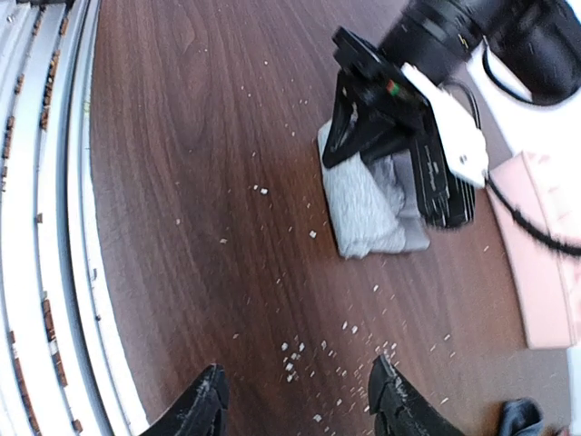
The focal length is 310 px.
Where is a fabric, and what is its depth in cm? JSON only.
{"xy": [376, 218], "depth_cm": 22.3}
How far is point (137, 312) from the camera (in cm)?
16.6
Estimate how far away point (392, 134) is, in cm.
20.6
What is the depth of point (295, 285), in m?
0.220
